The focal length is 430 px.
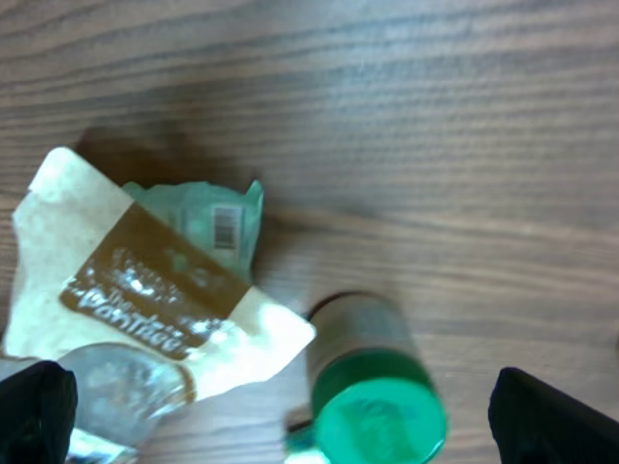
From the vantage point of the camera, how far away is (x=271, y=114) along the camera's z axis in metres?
0.24

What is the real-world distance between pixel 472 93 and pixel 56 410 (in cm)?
23.7

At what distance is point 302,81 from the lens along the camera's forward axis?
23.1cm

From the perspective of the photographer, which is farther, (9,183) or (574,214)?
(574,214)

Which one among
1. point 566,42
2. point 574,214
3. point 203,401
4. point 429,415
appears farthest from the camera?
point 203,401

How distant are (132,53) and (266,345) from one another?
6.63 inches

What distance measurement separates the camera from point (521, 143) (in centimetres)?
25.1

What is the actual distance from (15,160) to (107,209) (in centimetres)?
9.4

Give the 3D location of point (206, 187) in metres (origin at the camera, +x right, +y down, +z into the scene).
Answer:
(-0.059, -0.026, 0.242)

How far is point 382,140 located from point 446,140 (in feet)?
0.12

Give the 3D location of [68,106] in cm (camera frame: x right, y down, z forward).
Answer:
(-13.3, -6.9, 22.6)

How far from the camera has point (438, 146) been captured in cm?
24.8

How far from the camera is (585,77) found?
0.24 meters

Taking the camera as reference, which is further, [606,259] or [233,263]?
[606,259]

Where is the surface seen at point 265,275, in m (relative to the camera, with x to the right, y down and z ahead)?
(-0.028, 0.028, 0.270)

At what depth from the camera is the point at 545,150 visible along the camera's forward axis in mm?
253

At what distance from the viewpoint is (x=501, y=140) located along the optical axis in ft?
0.82

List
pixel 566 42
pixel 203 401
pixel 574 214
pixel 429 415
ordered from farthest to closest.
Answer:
pixel 203 401, pixel 574 214, pixel 566 42, pixel 429 415

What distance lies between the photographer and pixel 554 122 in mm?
248

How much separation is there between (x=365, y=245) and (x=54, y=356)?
18.8cm

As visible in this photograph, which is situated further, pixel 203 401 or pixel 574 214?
pixel 203 401

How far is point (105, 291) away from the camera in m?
0.20

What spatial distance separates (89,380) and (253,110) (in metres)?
0.18
